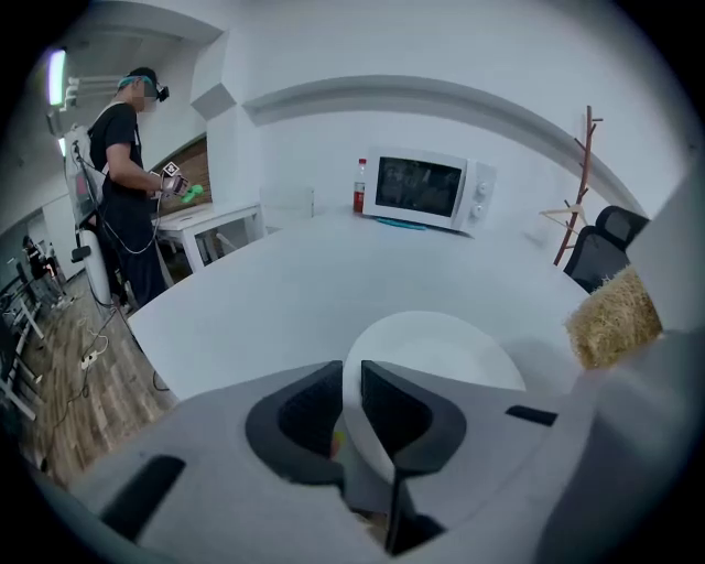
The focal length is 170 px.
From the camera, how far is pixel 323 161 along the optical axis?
36.35 inches

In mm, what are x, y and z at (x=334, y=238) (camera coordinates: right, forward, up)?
(-43, 371, 97)

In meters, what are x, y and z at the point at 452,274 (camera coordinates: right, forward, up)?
(0.169, 0.261, 0.010)

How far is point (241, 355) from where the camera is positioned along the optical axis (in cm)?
11.7

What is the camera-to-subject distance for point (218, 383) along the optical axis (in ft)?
0.30

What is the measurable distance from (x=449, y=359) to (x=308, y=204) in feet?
2.87

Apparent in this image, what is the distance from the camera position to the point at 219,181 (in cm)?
97.1

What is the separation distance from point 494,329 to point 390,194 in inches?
20.19

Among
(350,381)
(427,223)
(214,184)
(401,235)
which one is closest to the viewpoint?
(350,381)

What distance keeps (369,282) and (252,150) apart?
4.673 ft

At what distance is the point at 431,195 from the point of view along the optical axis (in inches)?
19.22

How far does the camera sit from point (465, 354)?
0.13 m

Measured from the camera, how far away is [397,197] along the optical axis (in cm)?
52.3

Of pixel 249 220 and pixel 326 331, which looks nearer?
pixel 326 331

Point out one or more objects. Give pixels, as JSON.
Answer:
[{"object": "scrubber", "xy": [614, 321]}]

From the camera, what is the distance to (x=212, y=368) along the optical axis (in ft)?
0.33

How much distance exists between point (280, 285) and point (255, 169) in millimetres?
1348

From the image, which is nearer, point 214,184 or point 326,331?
point 326,331
